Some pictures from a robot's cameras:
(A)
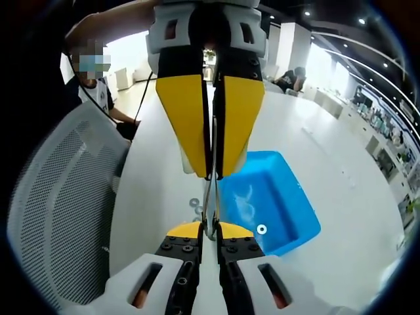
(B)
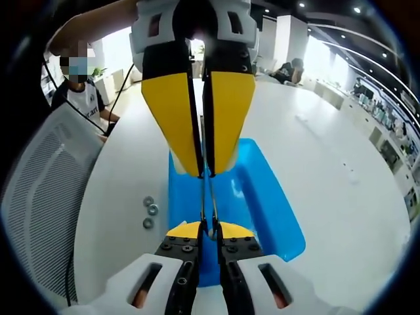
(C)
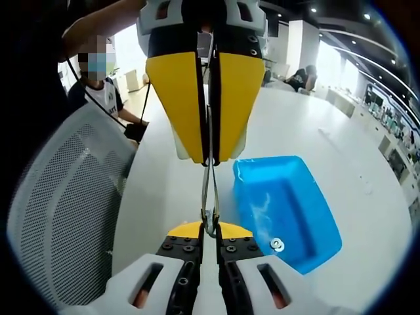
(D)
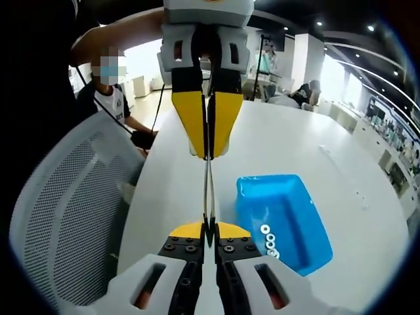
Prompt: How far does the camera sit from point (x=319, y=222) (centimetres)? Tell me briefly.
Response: Its depth is about 14.3 cm.

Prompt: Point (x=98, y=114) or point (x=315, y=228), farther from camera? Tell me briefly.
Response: Point (x=98, y=114).

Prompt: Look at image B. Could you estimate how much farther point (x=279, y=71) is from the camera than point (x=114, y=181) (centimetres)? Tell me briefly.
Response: Approximately 148.5 cm.

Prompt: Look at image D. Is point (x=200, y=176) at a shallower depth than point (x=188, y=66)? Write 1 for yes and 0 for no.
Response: 0

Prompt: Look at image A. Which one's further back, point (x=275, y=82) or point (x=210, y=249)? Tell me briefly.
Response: I think point (x=275, y=82).

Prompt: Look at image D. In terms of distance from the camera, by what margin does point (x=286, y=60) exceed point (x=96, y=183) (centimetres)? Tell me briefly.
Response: It's 251.0 cm farther away.

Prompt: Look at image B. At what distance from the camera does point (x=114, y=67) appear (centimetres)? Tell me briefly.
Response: About 254.7 cm from the camera.

